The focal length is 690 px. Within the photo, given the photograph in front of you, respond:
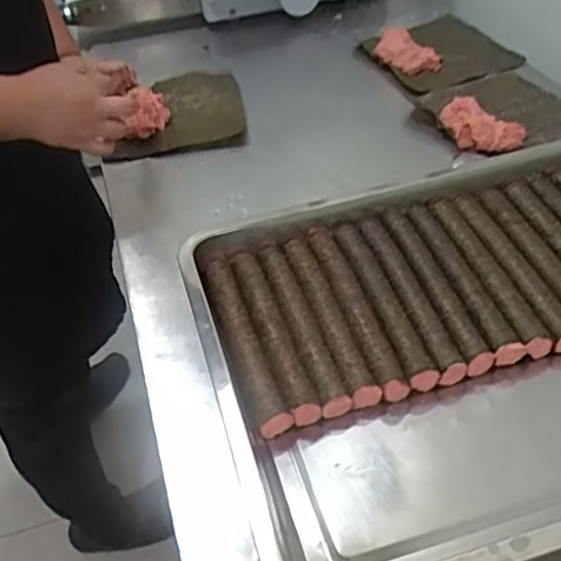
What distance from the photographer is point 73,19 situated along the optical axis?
3.226ft

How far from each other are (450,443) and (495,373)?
0.086 metres

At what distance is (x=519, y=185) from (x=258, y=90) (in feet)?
1.248

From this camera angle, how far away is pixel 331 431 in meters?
0.543

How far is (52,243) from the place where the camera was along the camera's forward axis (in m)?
0.870

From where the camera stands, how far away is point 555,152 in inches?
27.85

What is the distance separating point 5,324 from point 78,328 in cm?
10.1

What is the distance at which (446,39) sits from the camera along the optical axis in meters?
0.942

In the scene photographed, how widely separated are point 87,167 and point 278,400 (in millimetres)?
373

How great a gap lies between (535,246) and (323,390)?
0.815 ft

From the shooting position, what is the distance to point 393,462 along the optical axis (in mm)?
510

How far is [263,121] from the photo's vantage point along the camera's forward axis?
0.864m

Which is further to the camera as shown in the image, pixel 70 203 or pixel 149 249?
pixel 70 203

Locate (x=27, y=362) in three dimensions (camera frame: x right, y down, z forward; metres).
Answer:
(-0.378, 0.123, 1.035)

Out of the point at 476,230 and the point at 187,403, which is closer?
the point at 187,403

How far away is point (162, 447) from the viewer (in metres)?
0.543

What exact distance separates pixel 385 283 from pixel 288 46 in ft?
1.840

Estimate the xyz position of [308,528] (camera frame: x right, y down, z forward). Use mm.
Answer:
(19, 172, 481)

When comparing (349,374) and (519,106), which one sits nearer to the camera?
(349,374)

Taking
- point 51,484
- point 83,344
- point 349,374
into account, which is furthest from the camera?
point 51,484

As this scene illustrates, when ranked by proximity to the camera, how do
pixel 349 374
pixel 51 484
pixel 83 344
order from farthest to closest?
pixel 51 484, pixel 83 344, pixel 349 374

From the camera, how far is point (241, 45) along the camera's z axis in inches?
40.49

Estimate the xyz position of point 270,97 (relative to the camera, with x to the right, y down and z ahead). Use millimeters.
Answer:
(-13, -242, 906)
